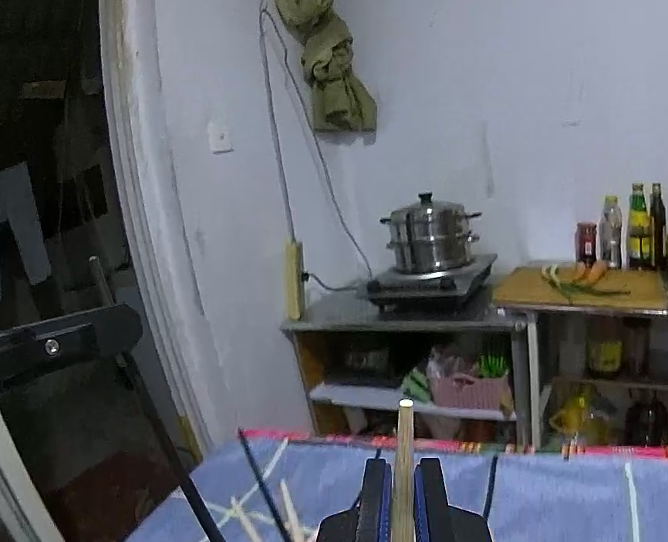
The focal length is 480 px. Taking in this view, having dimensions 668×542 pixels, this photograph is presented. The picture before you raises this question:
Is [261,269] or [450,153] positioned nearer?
[261,269]

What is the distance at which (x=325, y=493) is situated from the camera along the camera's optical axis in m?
0.55

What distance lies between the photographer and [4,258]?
2.30m

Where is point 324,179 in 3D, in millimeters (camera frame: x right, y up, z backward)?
(-39, 327, -1672)

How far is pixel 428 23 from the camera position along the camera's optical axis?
1489mm

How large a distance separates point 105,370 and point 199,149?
2.64 m

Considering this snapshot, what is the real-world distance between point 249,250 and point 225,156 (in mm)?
286

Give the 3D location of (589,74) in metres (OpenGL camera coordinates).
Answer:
(0.759, 0.654, -1.243)

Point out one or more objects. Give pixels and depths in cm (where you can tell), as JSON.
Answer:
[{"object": "pale wooden chopstick", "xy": [402, 531]}, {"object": "blue checked cloth", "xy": [632, 531], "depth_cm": 35.2}]

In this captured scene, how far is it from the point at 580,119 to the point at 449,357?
85.5cm

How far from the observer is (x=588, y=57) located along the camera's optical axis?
123.2cm

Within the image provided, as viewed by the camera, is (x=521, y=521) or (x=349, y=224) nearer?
(x=521, y=521)

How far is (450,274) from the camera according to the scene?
1.26 m

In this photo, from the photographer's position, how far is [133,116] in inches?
45.46

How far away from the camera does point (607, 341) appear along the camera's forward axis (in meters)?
1.25

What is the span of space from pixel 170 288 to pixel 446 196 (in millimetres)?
951

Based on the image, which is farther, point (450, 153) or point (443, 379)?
point (450, 153)

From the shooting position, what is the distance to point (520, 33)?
1.33 metres
